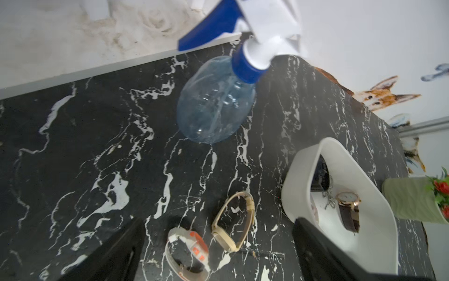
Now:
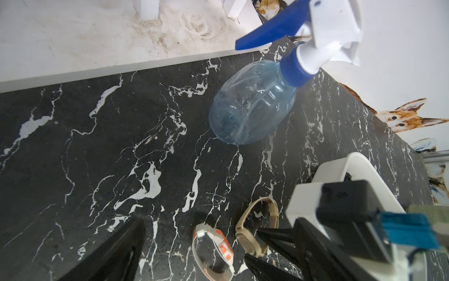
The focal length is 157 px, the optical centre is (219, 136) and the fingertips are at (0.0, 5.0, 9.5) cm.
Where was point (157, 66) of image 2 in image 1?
[115, 69]
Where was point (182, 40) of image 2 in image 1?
[141, 39]
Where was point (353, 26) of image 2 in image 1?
[289, 19]
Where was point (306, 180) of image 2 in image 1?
[284, 169]
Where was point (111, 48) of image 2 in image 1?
[57, 55]
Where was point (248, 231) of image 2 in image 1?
[223, 229]
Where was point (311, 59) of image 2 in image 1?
[258, 54]
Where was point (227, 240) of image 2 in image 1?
[203, 240]
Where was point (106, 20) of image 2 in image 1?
[49, 24]
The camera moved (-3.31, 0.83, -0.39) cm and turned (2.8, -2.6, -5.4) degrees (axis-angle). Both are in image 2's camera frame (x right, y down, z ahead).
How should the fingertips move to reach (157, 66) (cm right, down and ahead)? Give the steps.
In image 1: (115, 69)
Lens distortion: small
Without the rotation = (115, 69) rotated by (-2.8, 2.6, 5.4) degrees = (133, 71)
Parallax in x = 133 - 157 = -24 px
Pixels from centre = 133 - 219 = -86 px
Depth = (focal length · move right - pixels from centre · move ahead) / parallax = (157 · (-3.31) - (-86) · (-0.39)) / (-24) = (-519.67 - 33.54) / (-24) = -553.21 / (-24) = 23.1 cm
Right of the camera ≈ -9.1 cm
Down from the camera ≈ -9.7 cm
From the fingertips = (right, down, depth) - fingertips = (-9.1, -9.7, 23.1) - (0.0, 5.0, 9.5) = (-9.1, -14.7, 13.6) cm
Between the fingers? no
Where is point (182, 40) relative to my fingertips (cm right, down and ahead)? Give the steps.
In image 1: (141, 39)
Lens distortion: small
Without the rotation = (141, 39) rotated by (-2.8, 2.6, 5.4) degrees = (160, 45)
Parallax in x = 160 - 182 = -22 px
Pixels from centre = 160 - 219 = -59 px
Depth = (focal length · move right - pixels from centre · move ahead) / parallax = (157 · (-3.31) - (-59) · (-0.39)) / (-22) = (-519.67 - 23.01) / (-22) = -542.68 / (-22) = 24.7 cm
Right of the camera ≈ -5.8 cm
Down from the camera ≈ -14.2 cm
From the fingertips = (right, down, depth) - fingertips = (-5.8, -14.2, 24.7) - (0.0, 5.0, 9.5) = (-5.8, -19.2, 15.2) cm
Between the fingers? no
